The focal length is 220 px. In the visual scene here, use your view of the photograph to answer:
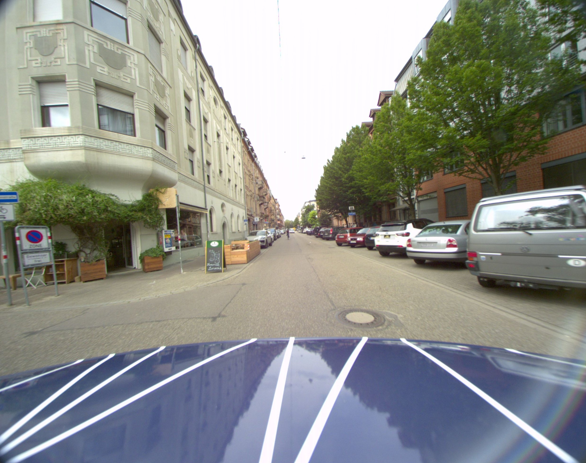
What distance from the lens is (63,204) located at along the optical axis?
23.0 ft

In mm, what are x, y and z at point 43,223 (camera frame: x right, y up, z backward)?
(-7797, 261, -6715)

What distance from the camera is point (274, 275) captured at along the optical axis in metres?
7.90

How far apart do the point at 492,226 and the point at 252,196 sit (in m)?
35.3

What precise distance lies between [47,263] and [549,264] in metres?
11.6

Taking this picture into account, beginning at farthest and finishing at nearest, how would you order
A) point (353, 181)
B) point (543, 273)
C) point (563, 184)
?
point (353, 181) → point (563, 184) → point (543, 273)

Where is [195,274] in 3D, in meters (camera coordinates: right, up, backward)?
(-4.02, -1.76, -8.88)

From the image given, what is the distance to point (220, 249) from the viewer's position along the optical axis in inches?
332

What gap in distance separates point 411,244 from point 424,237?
2.13ft

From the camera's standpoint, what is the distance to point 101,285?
7.78 meters

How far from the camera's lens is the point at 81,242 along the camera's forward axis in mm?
7906

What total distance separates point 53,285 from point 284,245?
52.9 ft

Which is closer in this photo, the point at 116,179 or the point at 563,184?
the point at 116,179

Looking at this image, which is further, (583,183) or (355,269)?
(583,183)

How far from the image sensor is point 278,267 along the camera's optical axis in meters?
9.54

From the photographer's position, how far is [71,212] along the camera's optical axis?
7.02 meters

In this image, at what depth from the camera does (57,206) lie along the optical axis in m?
6.90

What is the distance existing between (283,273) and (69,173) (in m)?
8.21

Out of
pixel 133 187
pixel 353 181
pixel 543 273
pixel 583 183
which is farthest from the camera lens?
pixel 353 181

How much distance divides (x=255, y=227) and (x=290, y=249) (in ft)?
72.9

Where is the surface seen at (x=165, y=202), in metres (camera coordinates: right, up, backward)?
(-5.57, 1.26, -9.39)

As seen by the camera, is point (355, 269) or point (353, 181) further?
point (353, 181)

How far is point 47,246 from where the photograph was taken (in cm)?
629
